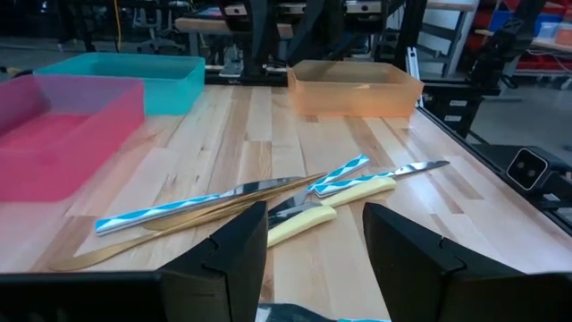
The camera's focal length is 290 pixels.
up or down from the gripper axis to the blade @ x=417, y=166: Down.
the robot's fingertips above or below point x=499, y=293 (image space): Above.
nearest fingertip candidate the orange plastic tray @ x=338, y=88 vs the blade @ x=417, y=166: The blade.
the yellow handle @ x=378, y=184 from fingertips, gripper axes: Right by 9.6 centimeters, down by 8.7 centimeters, forward by 22.1 centimeters.
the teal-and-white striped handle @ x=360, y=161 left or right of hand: Right.
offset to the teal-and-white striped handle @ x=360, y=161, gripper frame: Right by 8.7 centimeters, down by 7.8 centimeters, forward by 28.0 centimeters.
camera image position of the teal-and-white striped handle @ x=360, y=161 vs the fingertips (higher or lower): Higher.
